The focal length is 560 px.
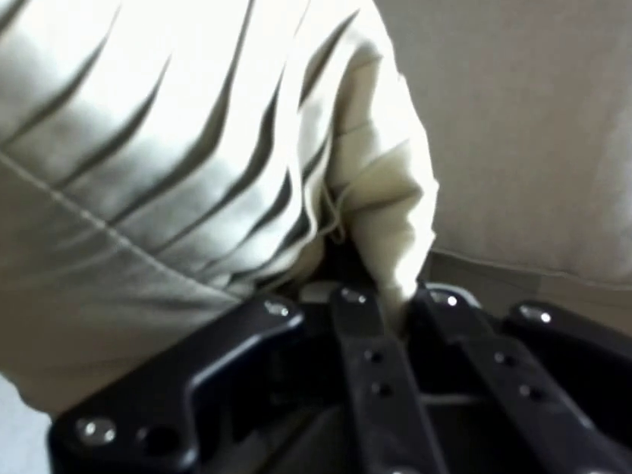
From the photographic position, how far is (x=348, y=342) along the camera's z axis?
0.105m

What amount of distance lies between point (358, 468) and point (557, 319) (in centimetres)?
6.9

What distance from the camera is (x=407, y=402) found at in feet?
0.293

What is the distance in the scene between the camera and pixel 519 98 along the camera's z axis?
44.5 cm

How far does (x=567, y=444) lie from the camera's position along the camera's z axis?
81 mm

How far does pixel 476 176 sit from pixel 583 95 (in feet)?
0.312

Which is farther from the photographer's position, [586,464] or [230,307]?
[230,307]

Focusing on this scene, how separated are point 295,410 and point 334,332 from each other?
0.023 metres

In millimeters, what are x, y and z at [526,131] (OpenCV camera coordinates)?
(162, -83, 454)

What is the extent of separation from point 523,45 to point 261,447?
400 mm

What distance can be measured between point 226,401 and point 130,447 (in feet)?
0.079

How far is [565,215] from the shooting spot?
47.7 centimetres

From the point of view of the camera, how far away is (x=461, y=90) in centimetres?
44.9

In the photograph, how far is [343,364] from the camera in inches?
3.87

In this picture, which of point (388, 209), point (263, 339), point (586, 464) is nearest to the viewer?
point (586, 464)

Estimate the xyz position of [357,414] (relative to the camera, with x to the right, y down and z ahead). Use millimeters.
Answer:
(6, 26, 84)

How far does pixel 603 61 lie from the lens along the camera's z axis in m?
0.429

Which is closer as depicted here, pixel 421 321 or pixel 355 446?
pixel 355 446

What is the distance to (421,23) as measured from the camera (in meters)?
0.435

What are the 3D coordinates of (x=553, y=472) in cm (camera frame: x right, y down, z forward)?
(3.0, 3.0, 7.6)

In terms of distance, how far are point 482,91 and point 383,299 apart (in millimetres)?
354

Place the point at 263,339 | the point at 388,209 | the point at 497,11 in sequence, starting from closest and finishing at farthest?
the point at 263,339, the point at 388,209, the point at 497,11

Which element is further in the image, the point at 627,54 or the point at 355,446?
the point at 627,54
